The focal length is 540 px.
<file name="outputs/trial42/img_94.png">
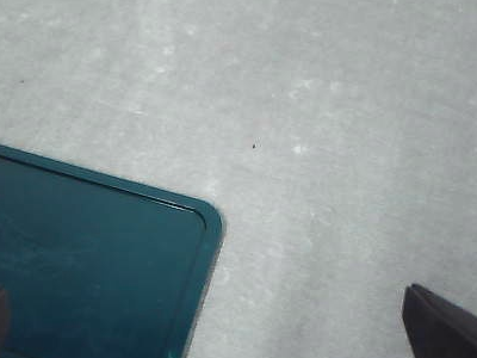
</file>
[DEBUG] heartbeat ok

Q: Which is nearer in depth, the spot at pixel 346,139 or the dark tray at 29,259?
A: The dark tray at 29,259 is in front.
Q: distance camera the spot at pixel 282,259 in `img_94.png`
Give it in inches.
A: 17 inches from the camera.
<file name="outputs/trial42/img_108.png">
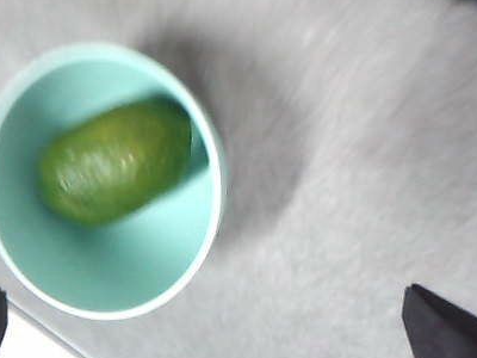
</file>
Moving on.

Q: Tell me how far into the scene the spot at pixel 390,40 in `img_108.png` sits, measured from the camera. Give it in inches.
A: Depth: 10 inches.
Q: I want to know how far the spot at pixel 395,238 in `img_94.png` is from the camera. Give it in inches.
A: Approximately 17 inches.
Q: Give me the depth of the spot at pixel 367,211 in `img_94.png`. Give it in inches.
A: 18 inches from the camera.
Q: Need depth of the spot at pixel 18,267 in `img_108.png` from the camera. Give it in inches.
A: About 9 inches from the camera.
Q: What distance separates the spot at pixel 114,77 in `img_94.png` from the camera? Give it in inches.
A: Around 20 inches.
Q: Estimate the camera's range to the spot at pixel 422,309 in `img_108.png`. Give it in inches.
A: Roughly 5 inches.
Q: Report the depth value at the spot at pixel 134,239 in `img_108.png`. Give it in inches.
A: It's roughly 11 inches from the lens.
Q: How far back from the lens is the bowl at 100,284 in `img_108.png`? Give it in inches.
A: Looks like 10 inches.
